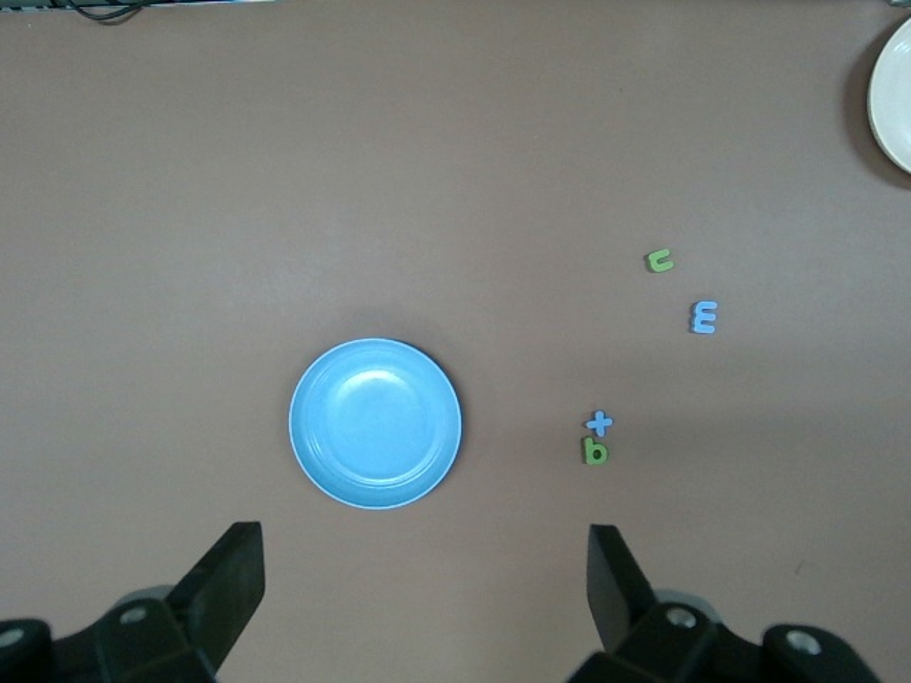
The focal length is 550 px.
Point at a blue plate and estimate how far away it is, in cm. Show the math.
Position in the image: (375, 416)
Edges: (289, 424), (460, 424)
Apparent span = 460 − 289 = 171 px
Actual span ≈ 19.8 cm
Depth = focal length × actual span / apparent span = 550 × 19.8 / 171 = 63.7 cm
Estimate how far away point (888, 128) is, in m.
0.61
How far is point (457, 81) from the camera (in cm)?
63.2
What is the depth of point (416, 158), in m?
0.64
